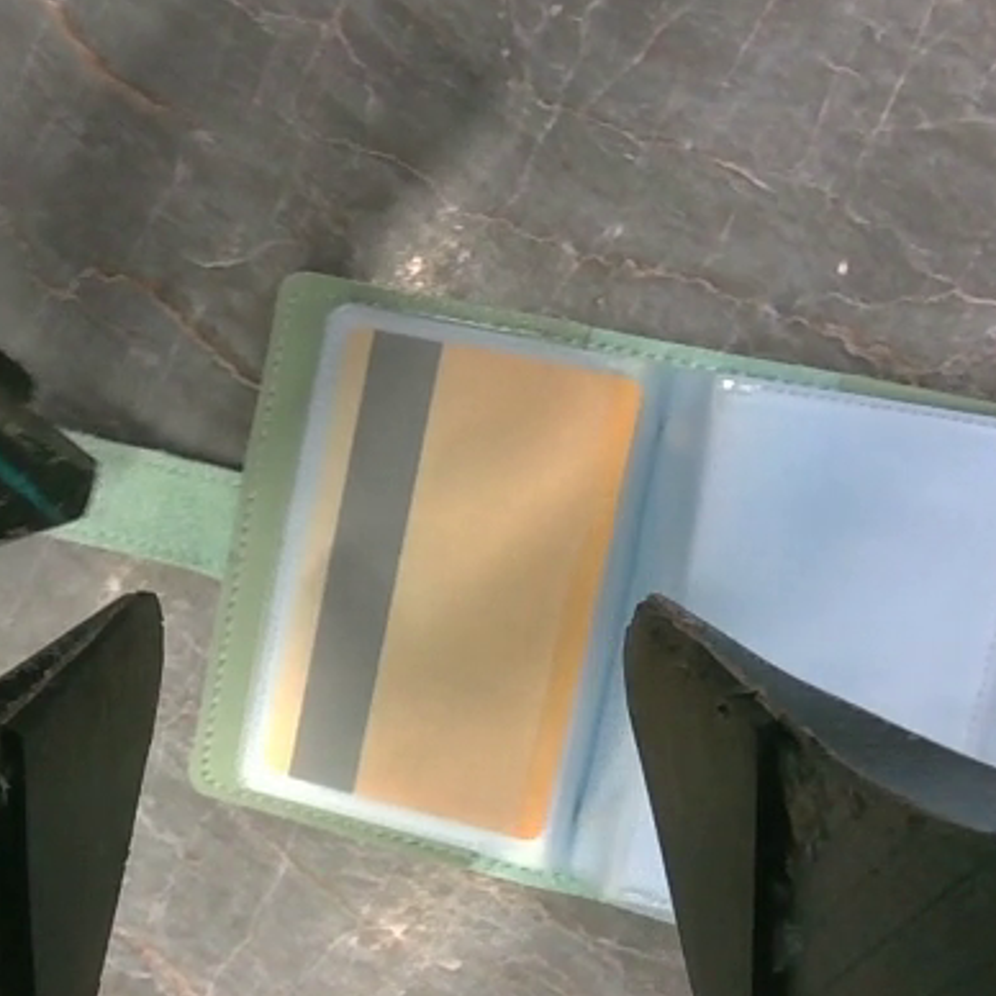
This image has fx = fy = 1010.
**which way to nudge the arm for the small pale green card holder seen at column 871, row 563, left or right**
Right.

